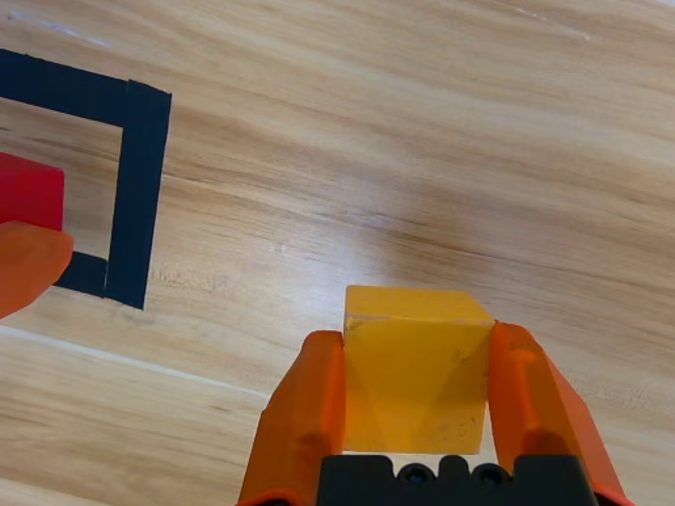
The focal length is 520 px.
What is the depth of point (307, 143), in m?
0.23
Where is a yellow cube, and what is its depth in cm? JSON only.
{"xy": [416, 342], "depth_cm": 13.7}
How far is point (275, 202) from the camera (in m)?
0.23
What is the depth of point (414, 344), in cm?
13.7
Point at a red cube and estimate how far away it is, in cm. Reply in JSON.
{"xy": [17, 189], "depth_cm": 18.2}
